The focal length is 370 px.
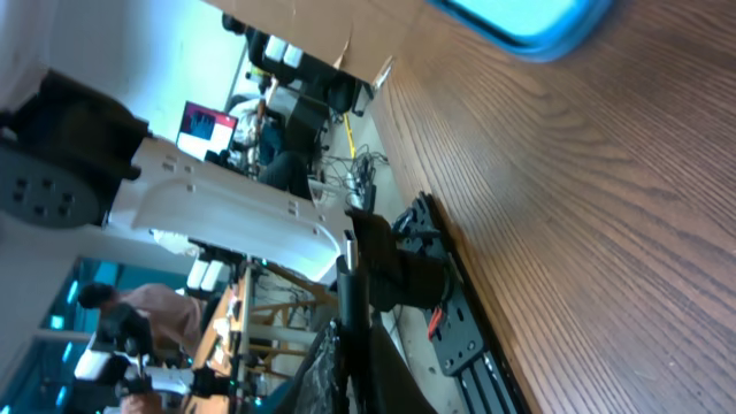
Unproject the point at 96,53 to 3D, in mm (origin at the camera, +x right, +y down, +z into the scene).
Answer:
(-2248, -1268, 3084)

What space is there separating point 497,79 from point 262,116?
3.247 metres

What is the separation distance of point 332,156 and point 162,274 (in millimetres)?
2238

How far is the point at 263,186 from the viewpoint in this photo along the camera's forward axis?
1.070ft

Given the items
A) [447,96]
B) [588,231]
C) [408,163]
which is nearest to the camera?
[588,231]

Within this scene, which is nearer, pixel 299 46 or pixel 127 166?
pixel 127 166

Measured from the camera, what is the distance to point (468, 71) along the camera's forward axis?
56.0 centimetres

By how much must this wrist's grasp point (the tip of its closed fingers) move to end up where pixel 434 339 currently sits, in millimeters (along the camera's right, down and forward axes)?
(80, 121, 336)

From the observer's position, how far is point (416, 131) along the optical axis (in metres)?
0.651

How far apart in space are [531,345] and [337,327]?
0.324 m

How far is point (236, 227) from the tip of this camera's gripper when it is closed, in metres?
0.237

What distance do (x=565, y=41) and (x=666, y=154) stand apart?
18.4cm

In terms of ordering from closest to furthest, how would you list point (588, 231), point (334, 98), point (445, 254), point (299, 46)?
point (588, 231) → point (445, 254) → point (299, 46) → point (334, 98)

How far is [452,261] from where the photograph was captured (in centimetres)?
44.2

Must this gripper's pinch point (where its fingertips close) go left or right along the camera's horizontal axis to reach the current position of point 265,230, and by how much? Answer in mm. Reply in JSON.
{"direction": "left", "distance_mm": 84}

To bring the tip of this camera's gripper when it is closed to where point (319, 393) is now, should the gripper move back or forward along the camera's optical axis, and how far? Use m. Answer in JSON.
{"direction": "back", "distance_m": 0.035}

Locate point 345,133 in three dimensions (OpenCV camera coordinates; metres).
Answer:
(-0.181, -0.655, 3.430)

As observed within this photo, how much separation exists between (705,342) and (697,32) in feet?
0.769

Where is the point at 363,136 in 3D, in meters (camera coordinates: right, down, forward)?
(-0.011, -0.559, 3.025)

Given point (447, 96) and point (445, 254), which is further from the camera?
point (447, 96)

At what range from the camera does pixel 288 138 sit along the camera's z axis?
3.486 meters

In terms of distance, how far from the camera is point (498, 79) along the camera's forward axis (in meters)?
0.492

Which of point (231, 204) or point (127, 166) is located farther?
point (231, 204)

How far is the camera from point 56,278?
3569 mm

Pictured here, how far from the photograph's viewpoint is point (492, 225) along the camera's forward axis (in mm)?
431

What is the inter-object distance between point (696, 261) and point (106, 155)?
409 millimetres

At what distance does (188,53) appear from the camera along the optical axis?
325.2cm
